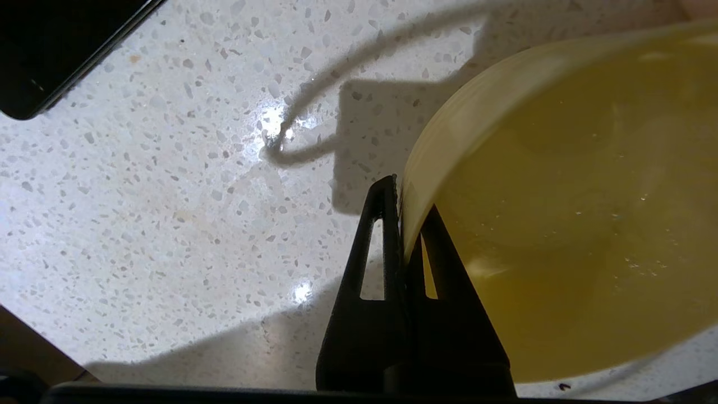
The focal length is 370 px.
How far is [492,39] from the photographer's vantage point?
0.125 meters

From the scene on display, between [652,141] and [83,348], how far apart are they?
0.286m

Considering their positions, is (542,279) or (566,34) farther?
(542,279)

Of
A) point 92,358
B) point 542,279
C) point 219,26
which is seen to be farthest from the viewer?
point 92,358

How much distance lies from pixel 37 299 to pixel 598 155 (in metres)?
0.270

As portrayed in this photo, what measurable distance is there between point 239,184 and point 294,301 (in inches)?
2.51

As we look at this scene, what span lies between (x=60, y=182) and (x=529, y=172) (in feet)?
0.637

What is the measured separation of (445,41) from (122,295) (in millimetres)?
187

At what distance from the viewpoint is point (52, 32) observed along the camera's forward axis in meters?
0.127

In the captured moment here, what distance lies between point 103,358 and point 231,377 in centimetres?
7.3

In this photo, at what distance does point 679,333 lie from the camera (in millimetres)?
132

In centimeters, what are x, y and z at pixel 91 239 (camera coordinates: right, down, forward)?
(-12.5, 1.5, 16.8)

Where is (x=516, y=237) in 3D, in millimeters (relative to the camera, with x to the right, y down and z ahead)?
(67, 13, 160)

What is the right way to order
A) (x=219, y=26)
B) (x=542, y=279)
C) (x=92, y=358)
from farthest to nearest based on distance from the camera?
(x=92, y=358), (x=542, y=279), (x=219, y=26)

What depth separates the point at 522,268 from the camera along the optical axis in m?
0.163

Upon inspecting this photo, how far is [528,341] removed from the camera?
147 millimetres

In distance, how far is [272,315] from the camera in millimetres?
182

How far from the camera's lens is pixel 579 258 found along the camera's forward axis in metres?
0.157

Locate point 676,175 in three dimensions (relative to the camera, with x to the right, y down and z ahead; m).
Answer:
(0.115, -0.011, 0.135)

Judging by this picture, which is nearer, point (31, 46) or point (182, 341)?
point (31, 46)

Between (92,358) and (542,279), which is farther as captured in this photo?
(92,358)

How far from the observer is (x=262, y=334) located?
7.41 inches

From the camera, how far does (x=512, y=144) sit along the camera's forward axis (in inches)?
5.44
